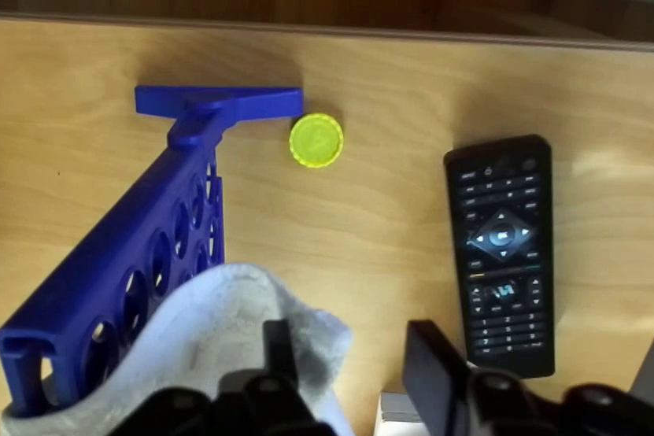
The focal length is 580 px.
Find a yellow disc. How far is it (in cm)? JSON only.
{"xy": [315, 136], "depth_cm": 34.6}
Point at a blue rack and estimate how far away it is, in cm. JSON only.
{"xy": [153, 242], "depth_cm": 20.5}
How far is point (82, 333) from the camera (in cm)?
14.6
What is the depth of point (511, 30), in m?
0.577
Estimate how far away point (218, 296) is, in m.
0.175
